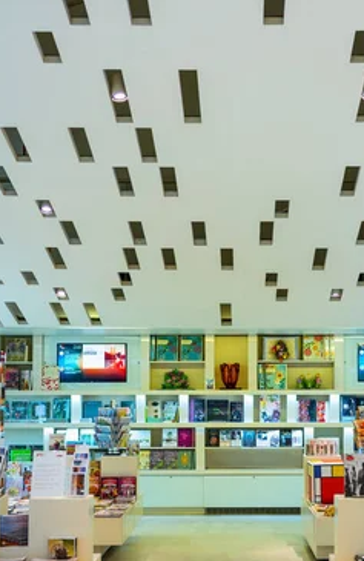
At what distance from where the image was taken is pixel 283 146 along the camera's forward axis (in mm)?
7922

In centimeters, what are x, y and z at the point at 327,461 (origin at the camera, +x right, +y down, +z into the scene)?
(158, 196, 976)

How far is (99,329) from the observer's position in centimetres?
1209

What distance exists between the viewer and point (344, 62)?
22.9ft

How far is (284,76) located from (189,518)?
6.94 m

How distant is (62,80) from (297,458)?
7.35 m

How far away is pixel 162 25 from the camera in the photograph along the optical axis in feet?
22.0

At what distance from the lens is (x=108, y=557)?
971cm

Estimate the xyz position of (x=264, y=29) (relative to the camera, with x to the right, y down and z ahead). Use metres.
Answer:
(0.62, -1.89, 6.69)

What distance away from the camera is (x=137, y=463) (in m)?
10.5

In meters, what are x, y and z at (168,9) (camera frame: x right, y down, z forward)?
(-0.10, -1.99, 6.56)

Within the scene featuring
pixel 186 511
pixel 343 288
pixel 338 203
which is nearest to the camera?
pixel 338 203

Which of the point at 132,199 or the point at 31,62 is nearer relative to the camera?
the point at 31,62

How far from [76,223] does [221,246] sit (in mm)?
1555

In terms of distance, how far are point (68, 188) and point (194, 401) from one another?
4997mm

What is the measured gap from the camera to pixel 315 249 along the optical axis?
972 centimetres

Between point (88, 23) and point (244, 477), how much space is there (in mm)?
7372

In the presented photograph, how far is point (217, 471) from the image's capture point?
12.4 metres

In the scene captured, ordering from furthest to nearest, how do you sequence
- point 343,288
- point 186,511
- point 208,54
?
point 186,511 > point 343,288 > point 208,54

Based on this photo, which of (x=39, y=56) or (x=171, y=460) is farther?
(x=171, y=460)

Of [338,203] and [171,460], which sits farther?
[171,460]

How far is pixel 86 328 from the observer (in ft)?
38.1

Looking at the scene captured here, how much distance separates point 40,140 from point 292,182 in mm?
2355
